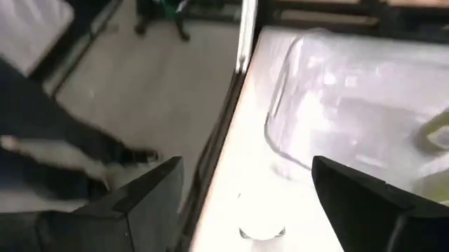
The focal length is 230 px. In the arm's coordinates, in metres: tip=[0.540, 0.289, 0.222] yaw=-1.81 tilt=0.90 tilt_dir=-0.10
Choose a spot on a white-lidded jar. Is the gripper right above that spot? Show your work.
White-lidded jar: at (261, 231)
Where the gripper would land: (265, 224)
Gap right in the image ~ -0.005 m
Gap up in the image ~ -0.007 m
Image right, in the arm's axes = (cos(yaw), sin(yaw)) = (cos(-1.81), sin(-1.81)) = (-0.237, -0.972)
Image up, in the arm's axes = (-sin(yaw), cos(yaw)) = (0.972, -0.237)
Move = gap right * image right + gap up * image up = -0.005 * (-0.237, -0.972) + (-0.007) * (0.972, -0.237) = (-0.006, 0.007) m
New position = tip + move = (0.540, 0.289) + (-0.006, 0.007) = (0.534, 0.296) m
Length of the move = sqrt((-0.006)**2 + 0.007**2) = 0.009 m
Lined up (within 0.02 m)? 0.009 < 0.02, so yes
